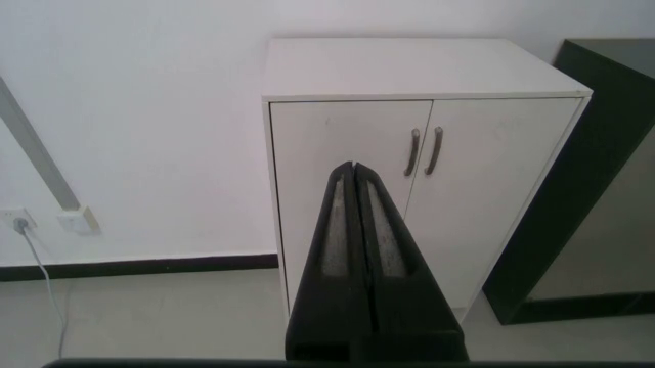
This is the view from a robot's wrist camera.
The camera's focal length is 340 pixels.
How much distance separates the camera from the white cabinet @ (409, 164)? Its depth is about 53.2 cm.
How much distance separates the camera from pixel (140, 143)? Its depth is about 76.3 cm.
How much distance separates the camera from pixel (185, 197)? Its depth is about 87.4 cm.
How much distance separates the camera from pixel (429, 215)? Its depth is about 62.5 cm.
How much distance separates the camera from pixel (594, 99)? Its depth is about 62.9 cm.
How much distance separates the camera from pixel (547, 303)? Its depth is about 93.0 cm.
